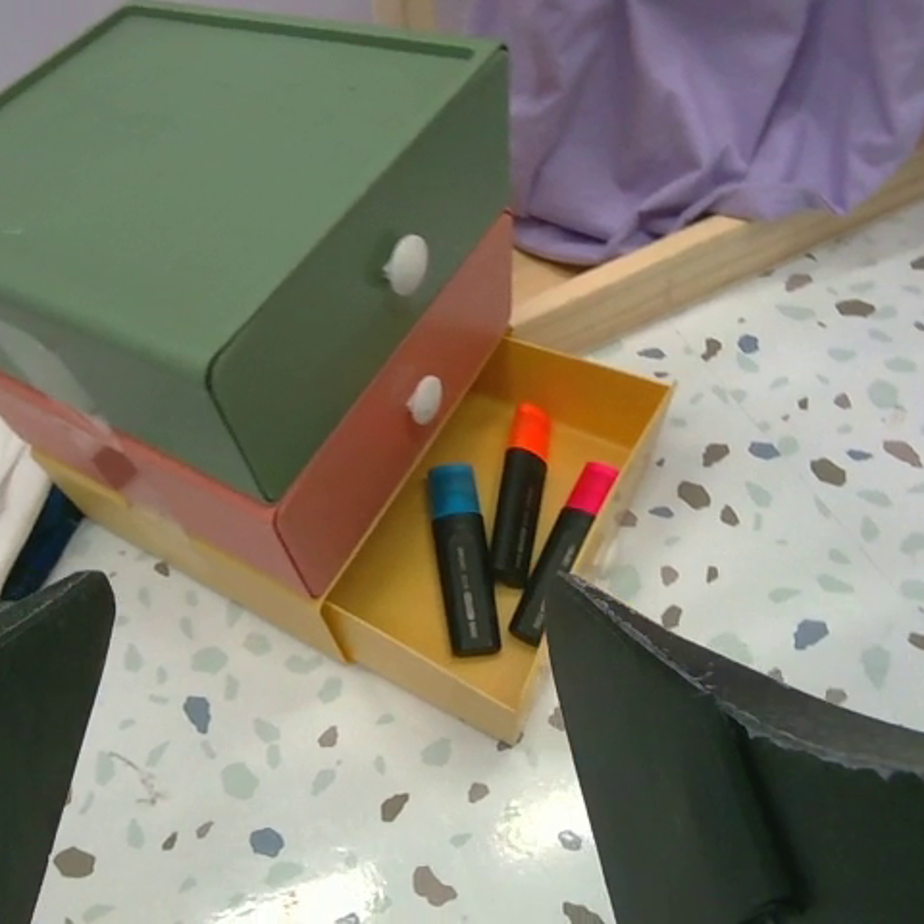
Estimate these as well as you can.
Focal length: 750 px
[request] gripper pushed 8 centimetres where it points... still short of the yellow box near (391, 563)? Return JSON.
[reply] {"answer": true}
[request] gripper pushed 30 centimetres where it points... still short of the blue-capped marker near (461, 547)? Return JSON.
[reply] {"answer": false}
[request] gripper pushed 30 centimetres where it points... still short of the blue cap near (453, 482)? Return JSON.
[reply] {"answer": false}
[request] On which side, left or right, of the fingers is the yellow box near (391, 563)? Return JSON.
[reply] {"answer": "right"}
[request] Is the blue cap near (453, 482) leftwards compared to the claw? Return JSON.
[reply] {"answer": false}
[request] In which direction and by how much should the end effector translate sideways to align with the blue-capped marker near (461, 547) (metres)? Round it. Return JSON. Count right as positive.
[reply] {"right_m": 0.06}
